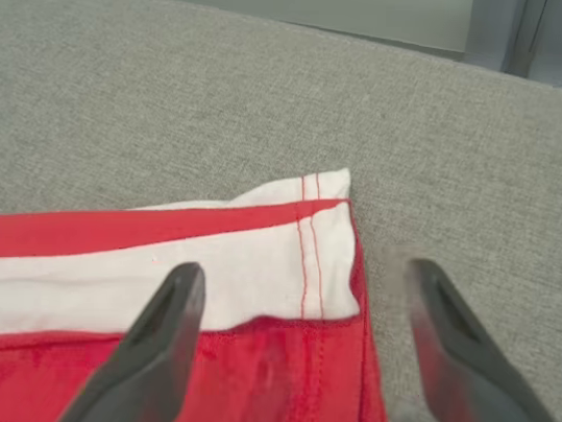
Along the camera's viewing axis, point <86, 38> is 10.3 in out.
Along the camera's viewing axis, point <153, 376> is 3.2 in out.
Along the camera's viewing axis, point <479, 50> is 20.1 in out.
Along the camera's viewing axis, point <469, 366> is 3.1 in out.
Along the camera's viewing axis, point <163, 340> is 3.4 in out.
